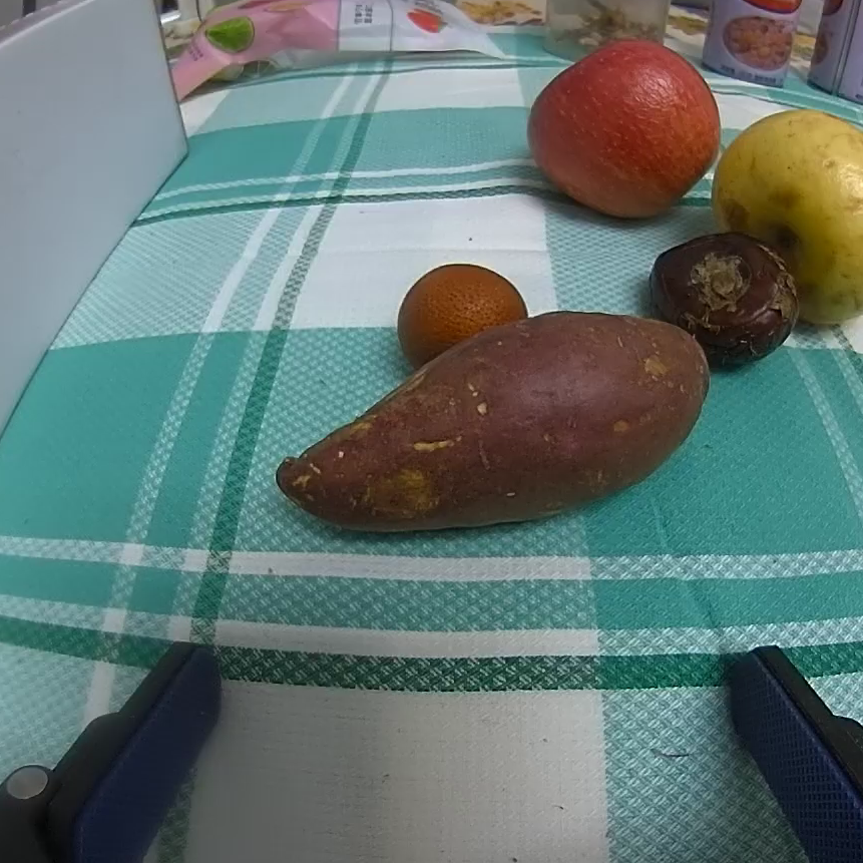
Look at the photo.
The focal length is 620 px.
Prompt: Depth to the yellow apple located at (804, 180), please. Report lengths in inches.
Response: roughly 5.4 in

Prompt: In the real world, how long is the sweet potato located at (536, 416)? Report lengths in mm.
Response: roughly 89 mm

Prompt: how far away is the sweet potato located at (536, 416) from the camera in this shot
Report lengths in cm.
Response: roughly 11.1 cm

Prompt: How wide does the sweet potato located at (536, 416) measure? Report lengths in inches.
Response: roughly 1.4 in

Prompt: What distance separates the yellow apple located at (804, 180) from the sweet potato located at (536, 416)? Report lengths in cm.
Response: roughly 10.8 cm

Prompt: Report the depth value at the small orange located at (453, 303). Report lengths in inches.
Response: roughly 5.4 in

